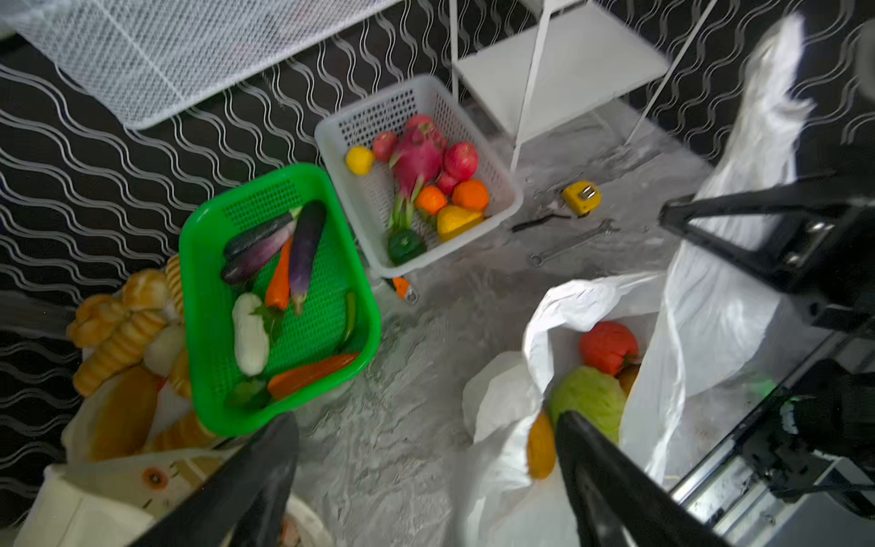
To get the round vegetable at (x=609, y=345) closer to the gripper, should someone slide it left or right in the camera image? left
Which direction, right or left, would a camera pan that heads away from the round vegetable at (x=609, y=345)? left
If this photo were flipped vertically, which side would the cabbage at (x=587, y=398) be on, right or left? right
